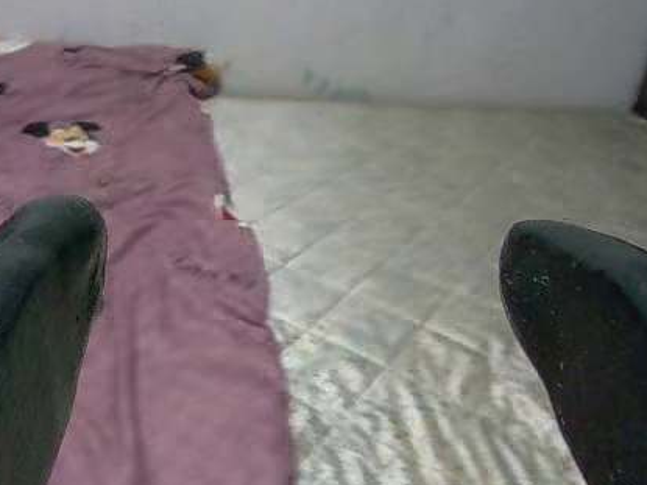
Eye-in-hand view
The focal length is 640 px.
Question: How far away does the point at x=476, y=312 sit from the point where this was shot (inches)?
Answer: Approx. 30.7 inches

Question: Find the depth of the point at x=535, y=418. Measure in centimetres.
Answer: Approx. 63.9 centimetres

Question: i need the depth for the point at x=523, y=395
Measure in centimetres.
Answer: Approx. 66.5 centimetres

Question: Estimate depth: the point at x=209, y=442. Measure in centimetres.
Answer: Approx. 51.9 centimetres

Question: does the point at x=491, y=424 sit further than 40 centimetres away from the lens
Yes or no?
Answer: Yes

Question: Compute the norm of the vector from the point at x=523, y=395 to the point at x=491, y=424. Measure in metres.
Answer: Approx. 0.061 metres

